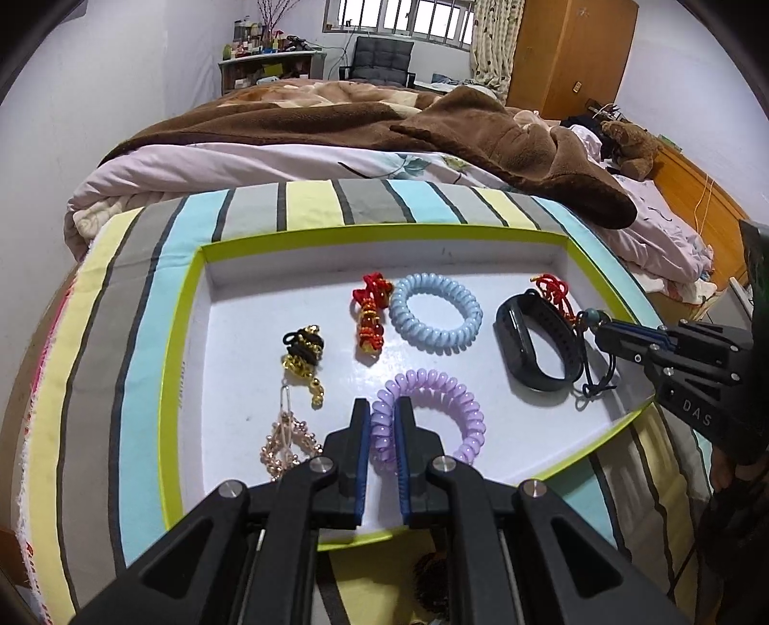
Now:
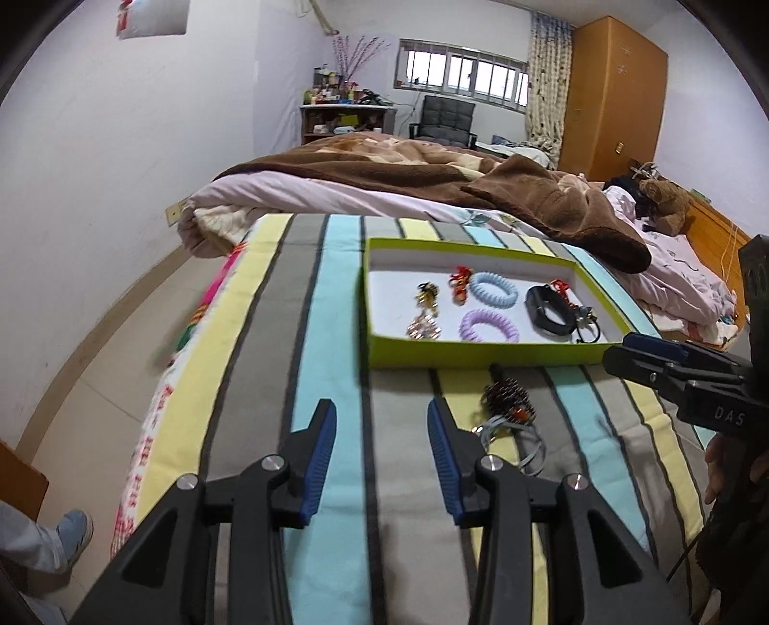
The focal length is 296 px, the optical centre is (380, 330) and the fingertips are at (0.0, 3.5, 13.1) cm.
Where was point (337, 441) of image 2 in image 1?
out of view
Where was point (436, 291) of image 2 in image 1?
[317, 346]
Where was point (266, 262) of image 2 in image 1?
[88, 310]
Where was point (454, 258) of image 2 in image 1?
[369, 251]
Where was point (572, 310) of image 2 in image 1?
[575, 331]
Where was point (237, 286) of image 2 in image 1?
[56, 366]
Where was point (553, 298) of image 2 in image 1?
[543, 312]
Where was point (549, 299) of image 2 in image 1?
[535, 314]
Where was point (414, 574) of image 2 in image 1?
out of view
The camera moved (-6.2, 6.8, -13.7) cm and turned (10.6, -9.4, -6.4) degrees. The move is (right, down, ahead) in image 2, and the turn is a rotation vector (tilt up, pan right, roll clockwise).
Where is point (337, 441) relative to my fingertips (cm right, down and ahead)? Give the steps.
Match in image 1: out of view, so can't triangulate
Depth by eye ≈ 17.1 cm
Right of the camera ≈ -2.6 cm
Down from the camera ≈ 6.8 cm
From the fingertips = (right, down, depth) - fingertips = (-2.6, 6.8, 17.1) - (0.0, 3.5, 13.1) = (-2.6, 3.3, 4.0) cm
Between the fingers? no
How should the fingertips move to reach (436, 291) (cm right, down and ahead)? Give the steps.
Match in image 1: (317, 346)
Lens distortion: small
Without the rotation = (317, 346) rotated by (-10.6, 9.4, 6.4) degrees = (361, 397)
Disparity in y = 397 - 291 = 106 px
Pixels from centre = 397 - 330 = 67 px
Depth = (focal length · move down - pixels from centre · move ahead) / disparity = (296 · 6.8 - 67 · (-13.7)) / 106 = (2012.8 - (-917.9)) / 106 = 2930.7 / 106 = 27.6 cm
Right of the camera ≈ 5.3 cm
Down from the camera ≈ -3.8 cm
From the fingertips = (right, down, depth) - fingertips = (5.3, -3.8, 27.6) - (0.0, 3.5, 13.1) = (5.3, -7.3, 14.5) cm
Between the fingers? no
